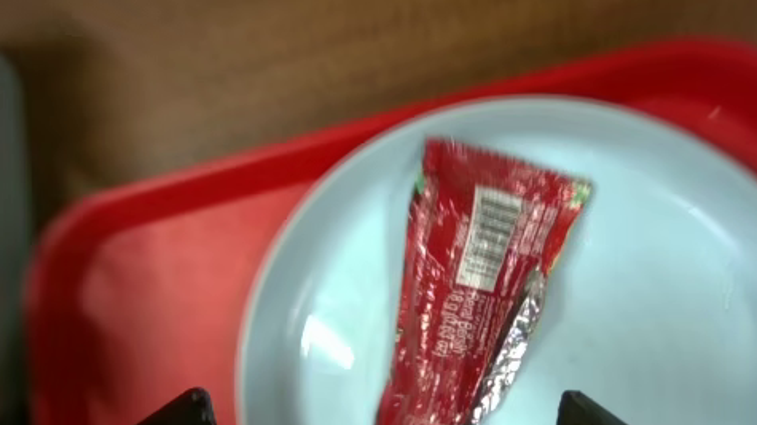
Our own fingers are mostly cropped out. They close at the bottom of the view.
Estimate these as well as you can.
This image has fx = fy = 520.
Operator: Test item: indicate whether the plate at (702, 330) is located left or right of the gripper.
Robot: right
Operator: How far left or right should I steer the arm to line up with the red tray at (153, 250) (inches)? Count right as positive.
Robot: -3.8
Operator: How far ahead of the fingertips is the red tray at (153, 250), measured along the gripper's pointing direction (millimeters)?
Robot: 119
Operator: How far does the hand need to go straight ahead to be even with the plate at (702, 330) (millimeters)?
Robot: 57
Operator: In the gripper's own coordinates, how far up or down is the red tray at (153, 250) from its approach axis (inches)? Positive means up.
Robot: -1.1
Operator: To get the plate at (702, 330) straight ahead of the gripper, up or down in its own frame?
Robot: down
